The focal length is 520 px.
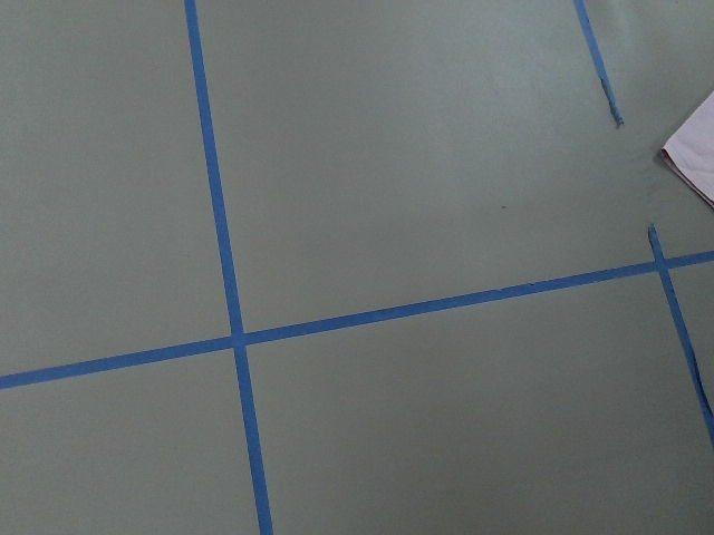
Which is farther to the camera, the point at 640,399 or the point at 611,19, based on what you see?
the point at 611,19

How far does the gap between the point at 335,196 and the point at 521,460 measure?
28.2 cm

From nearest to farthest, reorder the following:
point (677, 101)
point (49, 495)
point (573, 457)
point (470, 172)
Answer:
point (49, 495)
point (573, 457)
point (470, 172)
point (677, 101)

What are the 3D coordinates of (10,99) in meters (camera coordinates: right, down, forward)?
(-0.307, -0.151, 0.456)

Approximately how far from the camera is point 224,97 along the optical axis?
480 millimetres

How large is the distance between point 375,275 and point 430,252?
0.182 ft

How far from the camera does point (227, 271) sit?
44.7 centimetres

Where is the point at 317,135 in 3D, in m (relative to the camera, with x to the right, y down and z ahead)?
(-0.037, -0.126, 0.483)

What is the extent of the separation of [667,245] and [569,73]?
20.0 cm

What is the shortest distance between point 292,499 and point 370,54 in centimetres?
41.2

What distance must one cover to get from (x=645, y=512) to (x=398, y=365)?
0.813ft

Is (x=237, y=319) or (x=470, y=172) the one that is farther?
(x=470, y=172)

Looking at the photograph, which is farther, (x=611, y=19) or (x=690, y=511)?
(x=611, y=19)

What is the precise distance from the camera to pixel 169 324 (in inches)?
17.00

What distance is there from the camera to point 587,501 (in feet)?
1.449

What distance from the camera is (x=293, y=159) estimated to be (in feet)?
1.560

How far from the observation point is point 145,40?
48.3cm

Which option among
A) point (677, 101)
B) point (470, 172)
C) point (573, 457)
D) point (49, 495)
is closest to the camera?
point (49, 495)

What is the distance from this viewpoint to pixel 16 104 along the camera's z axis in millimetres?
456

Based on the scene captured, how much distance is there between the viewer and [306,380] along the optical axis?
1.428 feet

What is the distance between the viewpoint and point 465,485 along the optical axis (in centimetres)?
43.3

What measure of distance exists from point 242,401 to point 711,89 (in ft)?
1.889

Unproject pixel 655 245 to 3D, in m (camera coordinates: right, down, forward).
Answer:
(0.289, -0.024, 0.502)
